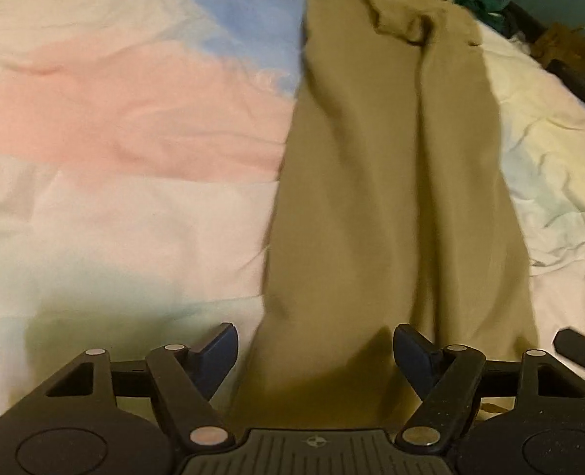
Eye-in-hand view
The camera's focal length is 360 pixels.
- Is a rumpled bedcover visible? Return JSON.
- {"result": true}
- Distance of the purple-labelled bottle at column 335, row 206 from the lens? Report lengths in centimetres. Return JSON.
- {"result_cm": null}
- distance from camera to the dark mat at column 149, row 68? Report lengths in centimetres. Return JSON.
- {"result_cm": null}
